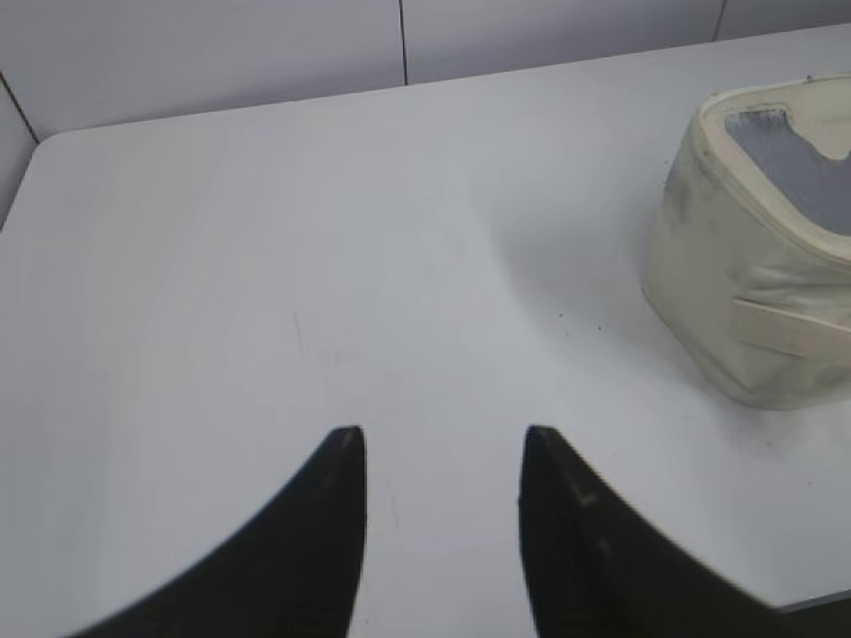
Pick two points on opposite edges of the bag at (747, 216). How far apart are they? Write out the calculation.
Real size ≈ 19.0 cm
Edges: (747, 89), (747, 403)
Size in pixels = 403 − 89 = 314 px
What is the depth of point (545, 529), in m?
0.10
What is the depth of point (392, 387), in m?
0.43
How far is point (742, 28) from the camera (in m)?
0.81
